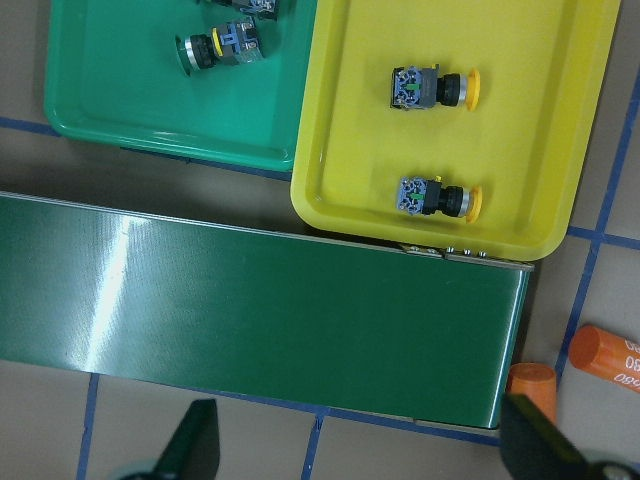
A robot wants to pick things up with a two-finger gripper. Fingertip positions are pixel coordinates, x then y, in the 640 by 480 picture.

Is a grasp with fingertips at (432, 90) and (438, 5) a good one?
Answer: No

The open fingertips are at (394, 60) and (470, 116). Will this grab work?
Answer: Yes

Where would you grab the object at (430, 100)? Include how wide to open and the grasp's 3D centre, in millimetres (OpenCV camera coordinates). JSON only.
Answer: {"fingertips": [[428, 121], [431, 57]], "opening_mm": 59, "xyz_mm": [99, -140, 439]}

